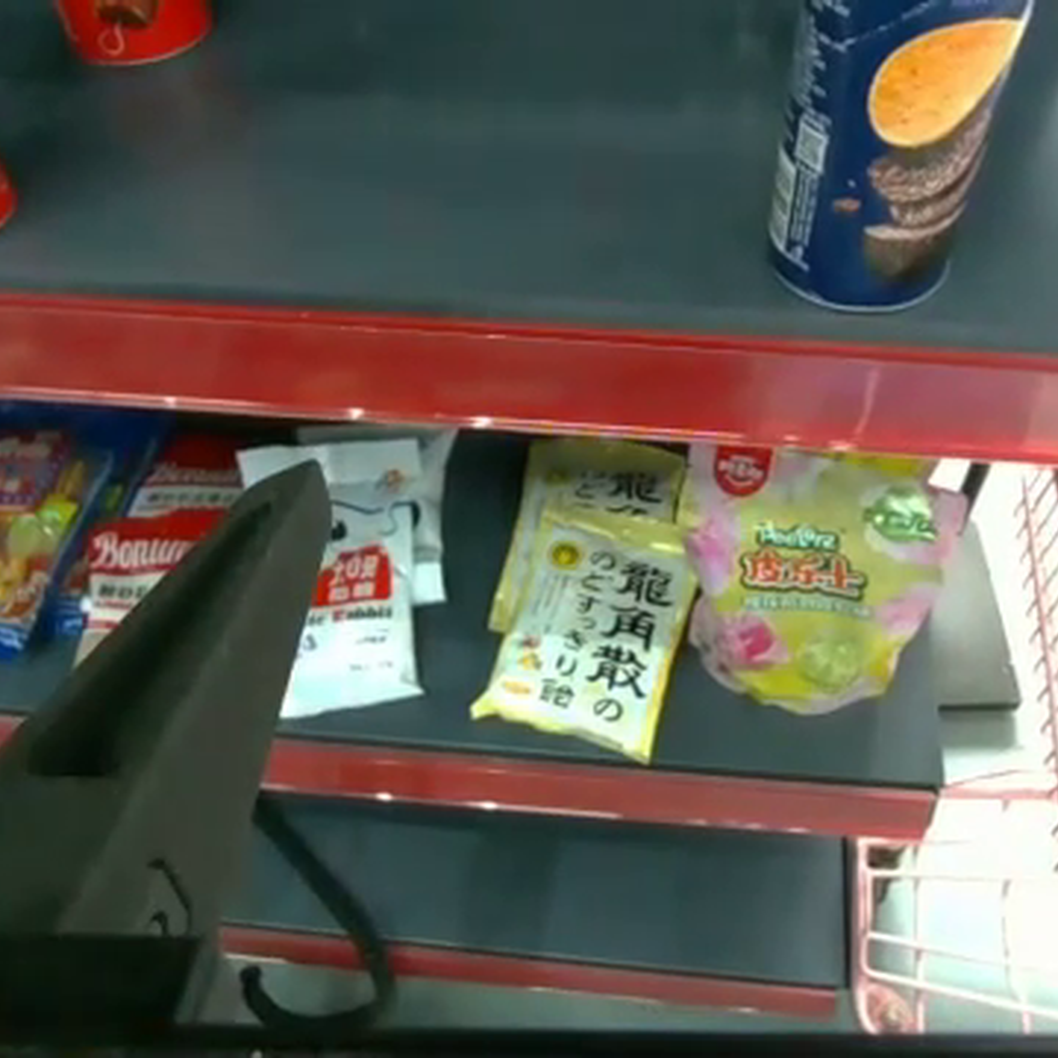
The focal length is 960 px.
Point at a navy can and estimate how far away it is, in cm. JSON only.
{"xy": [900, 63], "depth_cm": 26.3}
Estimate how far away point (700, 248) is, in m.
0.36
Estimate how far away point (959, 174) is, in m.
0.29
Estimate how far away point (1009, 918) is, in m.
1.09
